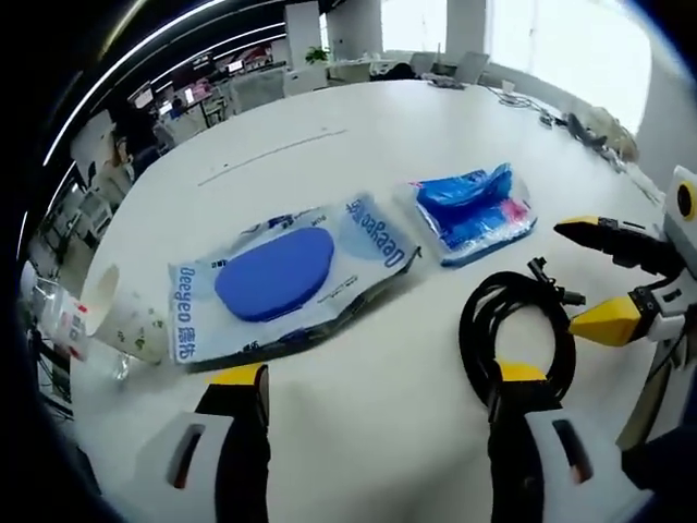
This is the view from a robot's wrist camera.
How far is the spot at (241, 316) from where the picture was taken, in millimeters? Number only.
151

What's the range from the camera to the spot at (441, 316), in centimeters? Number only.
15.7

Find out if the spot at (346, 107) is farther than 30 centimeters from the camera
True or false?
true

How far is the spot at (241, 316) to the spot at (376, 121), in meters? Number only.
0.421

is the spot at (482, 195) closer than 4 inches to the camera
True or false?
false

